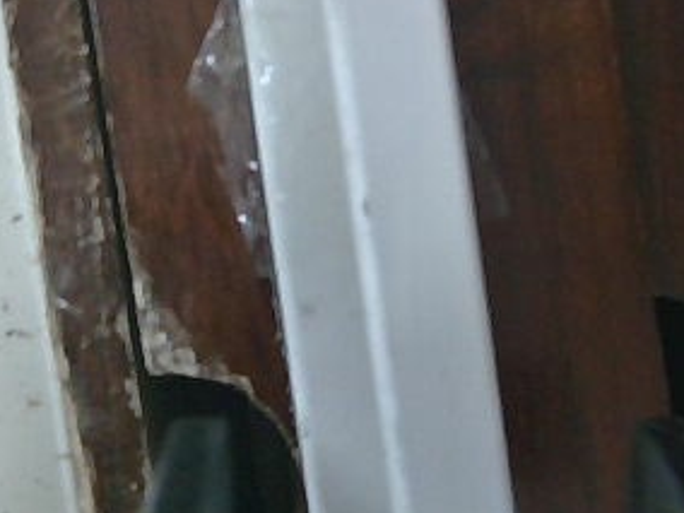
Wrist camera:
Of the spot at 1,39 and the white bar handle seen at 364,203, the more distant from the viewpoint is the spot at 1,39.
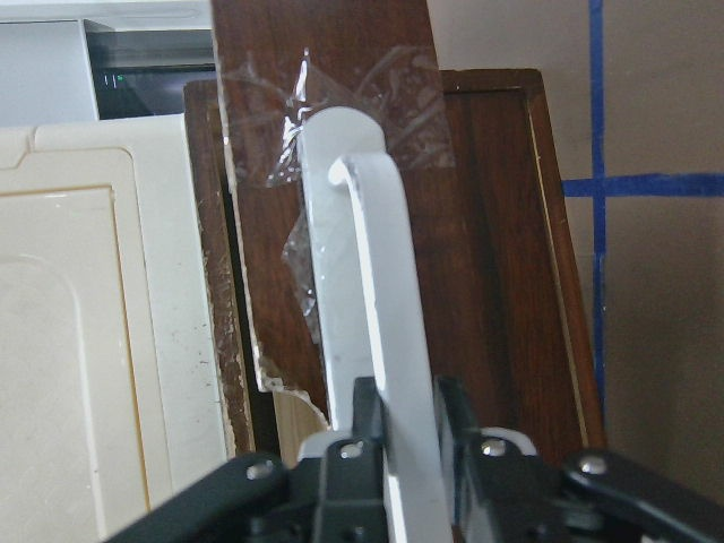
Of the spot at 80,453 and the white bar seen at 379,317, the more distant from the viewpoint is the spot at 80,453.
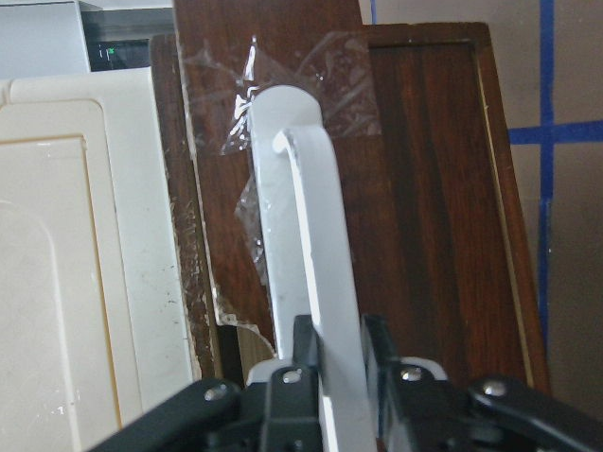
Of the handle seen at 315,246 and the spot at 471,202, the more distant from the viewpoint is the spot at 471,202.
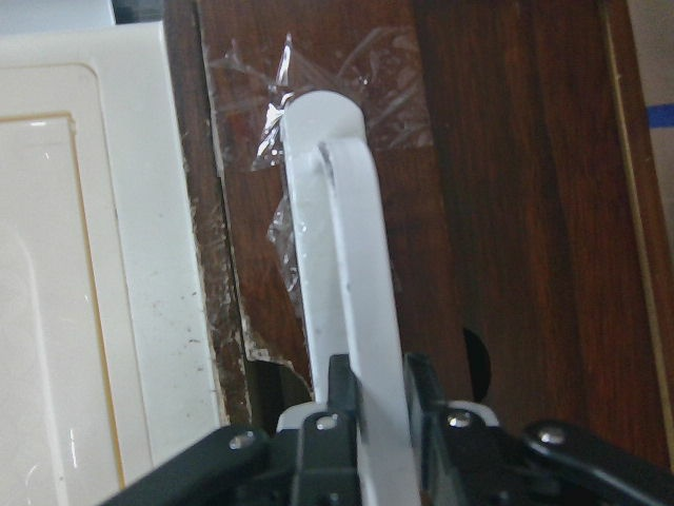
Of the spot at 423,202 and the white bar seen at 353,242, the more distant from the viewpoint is the spot at 423,202.
